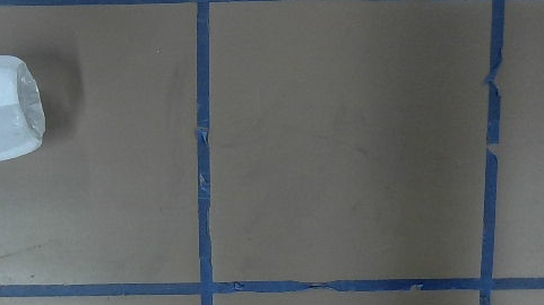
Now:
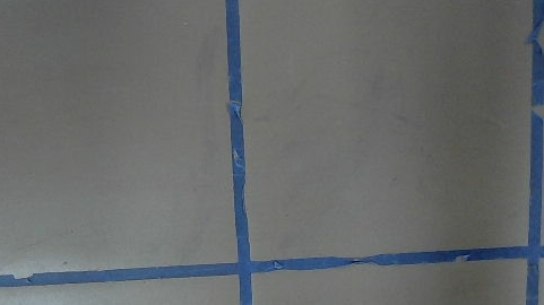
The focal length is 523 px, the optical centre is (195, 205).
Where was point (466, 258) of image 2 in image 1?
[420, 287]
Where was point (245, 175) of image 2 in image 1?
[210, 199]
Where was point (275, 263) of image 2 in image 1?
[236, 285]
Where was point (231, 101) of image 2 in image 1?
[199, 127]
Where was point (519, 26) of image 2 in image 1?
[477, 67]
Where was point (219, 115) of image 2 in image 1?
[187, 140]
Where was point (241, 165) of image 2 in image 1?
[206, 189]
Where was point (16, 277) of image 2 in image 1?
out of view
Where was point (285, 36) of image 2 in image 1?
[253, 68]
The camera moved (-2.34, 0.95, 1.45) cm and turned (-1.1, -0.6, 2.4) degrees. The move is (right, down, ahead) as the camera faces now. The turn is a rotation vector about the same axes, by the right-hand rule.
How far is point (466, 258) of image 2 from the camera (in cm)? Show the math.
In image 1: (420, 287)
Lens distortion: small
Without the rotation = (420, 287) rotated by (1.1, 0.6, -2.4) degrees = (429, 267)
Parallax in x = 429 - 466 = -37 px
Pixels from centre = 429 - 195 = 234 px
Depth = (focal length * move right - pixels from centre * move ahead) / parallax = (523 * (-2.34) - 234 * 1.45) / (-37) = (-1223.82 - 339.3) / (-37) = -1563.12 / (-37) = 42.2 cm
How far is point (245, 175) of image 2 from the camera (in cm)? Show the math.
In image 1: (210, 199)
Lens distortion: small
Without the rotation = (210, 199) rotated by (1.1, 0.6, -2.4) degrees = (215, 188)
Parallax in x = 215 - 245 = -30 px
Pixels from centre = 215 - 195 = 20 px
Depth = (focal length * move right - pixels from centre * move ahead) / parallax = (523 * (-2.34) - 20 * 1.45) / (-30) = (-1223.82 - 29) / (-30) = -1252.82 / (-30) = 41.8 cm
